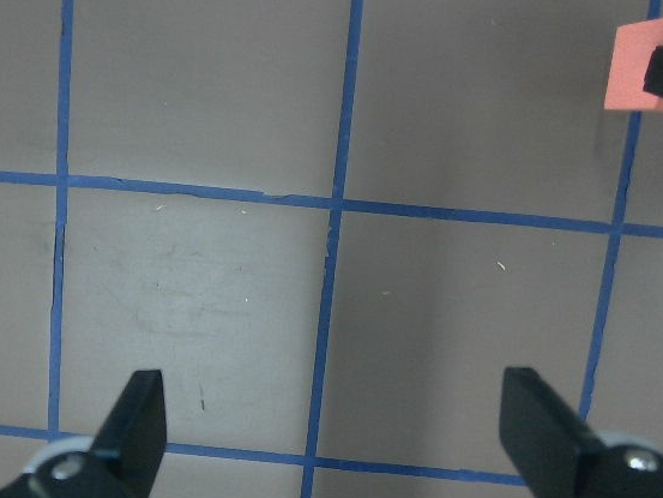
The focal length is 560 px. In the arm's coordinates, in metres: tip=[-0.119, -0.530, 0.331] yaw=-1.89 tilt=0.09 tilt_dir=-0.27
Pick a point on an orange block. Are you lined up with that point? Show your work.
Orange block: at (637, 40)
Where the gripper would land: (316, 244)
Offset right in the picture: about 0.228 m
Offset up in the picture: about 0.151 m
Picture right, in the arm's axes = (cos(yaw), sin(yaw)) = (cos(-1.89), sin(-1.89)) = (-0.314, -0.949)
Picture up, in the arm's axes = (-sin(yaw), cos(yaw)) = (0.949, -0.314)
Move = offset right * picture right + offset up * picture up = 0.228 * (-0.314, -0.949) + 0.151 * (0.949, -0.314) = (0.072, -0.264) m
New position = tip + move = (-0.119, -0.530) + (0.072, -0.264) = (-0.047, -0.794) m
Length of the move = sqrt(0.072^2 + (-0.264)^2) = 0.274 m
Lined up (within 0.02 m)? 0.274 >= 0.02, so no
